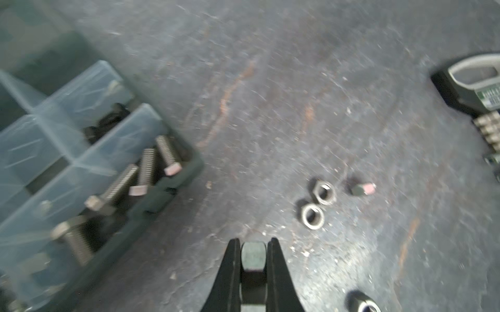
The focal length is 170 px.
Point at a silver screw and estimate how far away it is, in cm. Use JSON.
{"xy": [148, 160], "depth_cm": 18.4}
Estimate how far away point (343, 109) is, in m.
0.235
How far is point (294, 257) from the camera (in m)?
0.184
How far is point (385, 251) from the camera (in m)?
0.189
